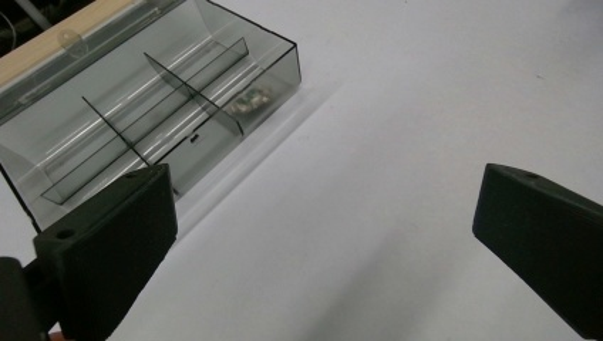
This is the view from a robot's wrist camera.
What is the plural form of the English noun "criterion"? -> Criteria
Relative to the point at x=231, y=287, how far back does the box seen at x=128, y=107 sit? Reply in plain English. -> Measured from the camera, the box seen at x=128, y=107 sits behind the point at x=231, y=287 by 3.1 inches.
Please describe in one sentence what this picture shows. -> The picture shows two black gripper fingers over a white surface, with a transparent divided plastic box holding a few small items at the upper left.
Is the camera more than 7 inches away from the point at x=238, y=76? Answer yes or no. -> yes
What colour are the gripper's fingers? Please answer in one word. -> Black
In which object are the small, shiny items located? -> In the clear compartment box
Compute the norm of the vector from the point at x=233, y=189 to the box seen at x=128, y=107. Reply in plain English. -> Taking depth into account, the point at x=233, y=189 and the box seen at x=128, y=107 are 5.0 inches apart.
